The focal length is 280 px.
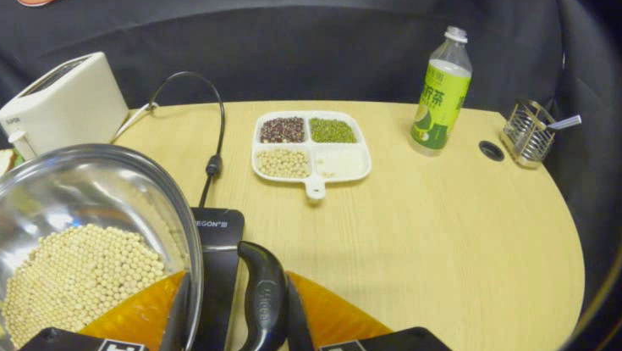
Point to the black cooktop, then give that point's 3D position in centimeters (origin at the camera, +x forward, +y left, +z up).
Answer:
(217, 259), at (19.8, 7.0, -7.6)

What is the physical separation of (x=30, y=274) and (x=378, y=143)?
0.49 metres

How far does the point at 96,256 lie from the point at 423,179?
40.4 cm

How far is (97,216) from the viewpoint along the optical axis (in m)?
0.19

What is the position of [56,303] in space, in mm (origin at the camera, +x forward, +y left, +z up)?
(127, 199, -128)

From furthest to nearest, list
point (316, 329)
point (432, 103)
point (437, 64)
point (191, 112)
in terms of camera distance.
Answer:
point (191, 112) → point (432, 103) → point (437, 64) → point (316, 329)

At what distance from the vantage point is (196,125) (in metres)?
0.44

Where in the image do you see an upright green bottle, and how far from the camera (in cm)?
(440, 93), 33.1 cm

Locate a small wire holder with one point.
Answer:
[525, 131]

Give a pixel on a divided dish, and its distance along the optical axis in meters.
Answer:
(311, 148), 0.378 meters

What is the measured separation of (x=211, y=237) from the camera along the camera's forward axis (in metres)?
0.21

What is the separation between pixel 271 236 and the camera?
28.9cm

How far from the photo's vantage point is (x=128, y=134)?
413 millimetres

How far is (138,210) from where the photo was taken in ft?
0.61

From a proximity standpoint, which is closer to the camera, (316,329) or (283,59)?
(316,329)

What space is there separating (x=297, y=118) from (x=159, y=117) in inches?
10.69

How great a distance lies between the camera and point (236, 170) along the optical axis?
0.36 meters

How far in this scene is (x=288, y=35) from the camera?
51.6 cm

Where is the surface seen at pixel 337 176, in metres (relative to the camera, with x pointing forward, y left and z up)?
(0.350, -0.034, -0.002)

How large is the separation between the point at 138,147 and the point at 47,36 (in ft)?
1.53

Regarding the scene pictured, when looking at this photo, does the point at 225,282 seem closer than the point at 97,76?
Yes
